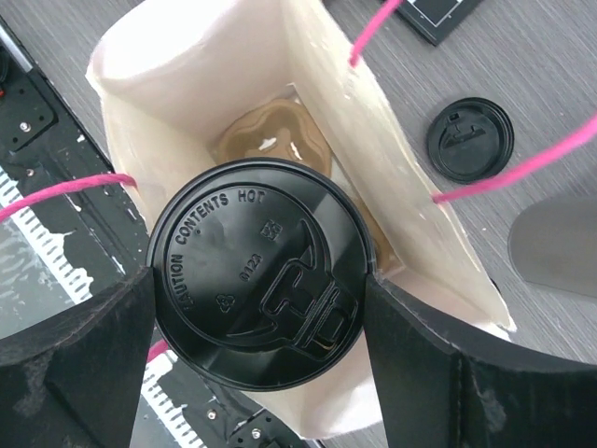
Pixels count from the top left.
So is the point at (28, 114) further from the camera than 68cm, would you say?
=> No.
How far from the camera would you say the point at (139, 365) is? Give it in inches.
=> About 4.7in.
